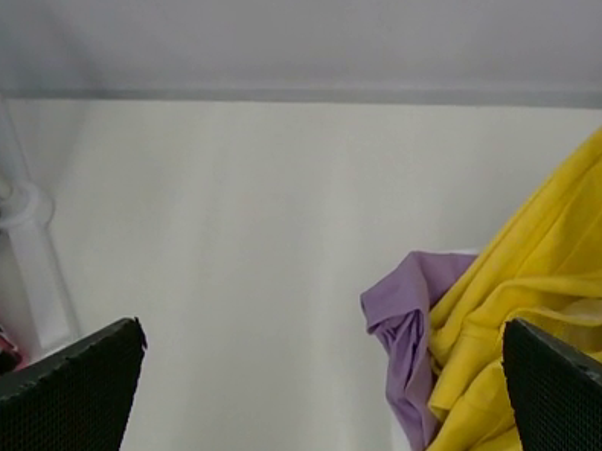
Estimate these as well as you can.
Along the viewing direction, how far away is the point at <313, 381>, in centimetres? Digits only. 50.9
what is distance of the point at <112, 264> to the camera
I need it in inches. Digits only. 23.4
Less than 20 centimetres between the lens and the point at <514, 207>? No.
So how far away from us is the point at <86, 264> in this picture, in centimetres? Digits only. 59.9
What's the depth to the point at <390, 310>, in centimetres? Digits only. 30.4
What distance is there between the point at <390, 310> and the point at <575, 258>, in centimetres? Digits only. 11.8
